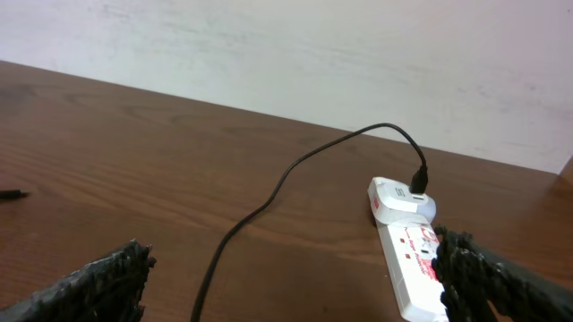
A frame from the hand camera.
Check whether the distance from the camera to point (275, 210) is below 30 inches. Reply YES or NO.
YES.
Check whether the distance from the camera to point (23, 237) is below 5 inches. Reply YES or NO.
NO.
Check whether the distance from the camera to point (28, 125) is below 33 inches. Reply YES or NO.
YES.
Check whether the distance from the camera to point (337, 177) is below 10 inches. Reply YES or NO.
NO.
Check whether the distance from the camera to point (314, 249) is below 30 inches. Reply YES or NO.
YES.
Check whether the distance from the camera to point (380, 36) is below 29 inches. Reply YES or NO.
YES.
